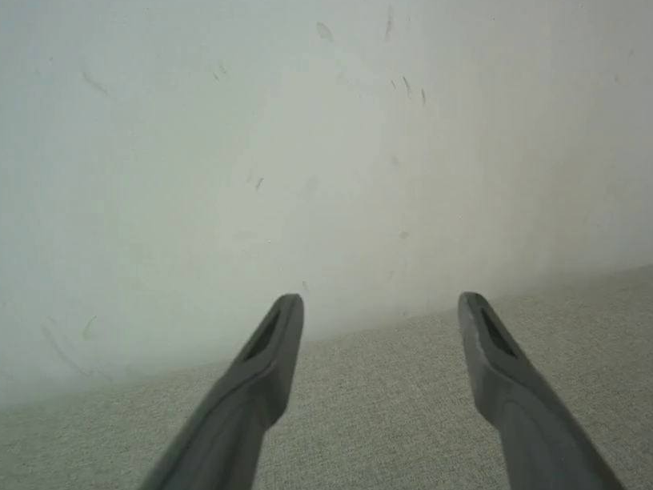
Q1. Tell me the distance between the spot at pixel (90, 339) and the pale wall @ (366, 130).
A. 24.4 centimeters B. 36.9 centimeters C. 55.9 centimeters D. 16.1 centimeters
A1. B

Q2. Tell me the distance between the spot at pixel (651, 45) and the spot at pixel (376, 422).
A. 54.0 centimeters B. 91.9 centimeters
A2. A

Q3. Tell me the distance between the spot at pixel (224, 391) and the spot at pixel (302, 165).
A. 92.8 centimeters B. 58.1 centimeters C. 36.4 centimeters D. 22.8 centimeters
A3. C

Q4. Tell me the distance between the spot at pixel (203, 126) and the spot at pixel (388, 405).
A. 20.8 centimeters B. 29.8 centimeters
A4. B

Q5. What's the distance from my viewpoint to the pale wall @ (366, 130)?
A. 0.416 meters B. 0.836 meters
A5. A

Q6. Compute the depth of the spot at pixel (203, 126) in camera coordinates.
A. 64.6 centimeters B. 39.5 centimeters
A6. B

